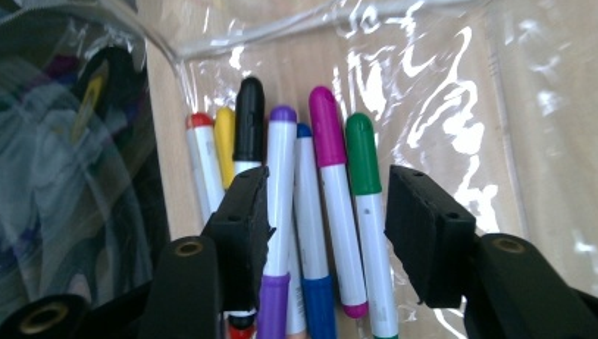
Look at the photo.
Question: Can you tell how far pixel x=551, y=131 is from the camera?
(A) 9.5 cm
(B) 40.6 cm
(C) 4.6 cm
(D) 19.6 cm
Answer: (D) 19.6 cm

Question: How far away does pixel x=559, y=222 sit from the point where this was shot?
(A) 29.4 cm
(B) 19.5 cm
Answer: (B) 19.5 cm

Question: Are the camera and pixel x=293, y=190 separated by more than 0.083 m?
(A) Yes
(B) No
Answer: (A) Yes

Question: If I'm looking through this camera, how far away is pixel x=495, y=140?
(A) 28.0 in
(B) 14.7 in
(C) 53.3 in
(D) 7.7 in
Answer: (D) 7.7 in

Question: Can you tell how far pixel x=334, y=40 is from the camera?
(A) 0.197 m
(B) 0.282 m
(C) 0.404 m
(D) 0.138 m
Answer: (A) 0.197 m

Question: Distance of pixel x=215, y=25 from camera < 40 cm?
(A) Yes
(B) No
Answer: (A) Yes

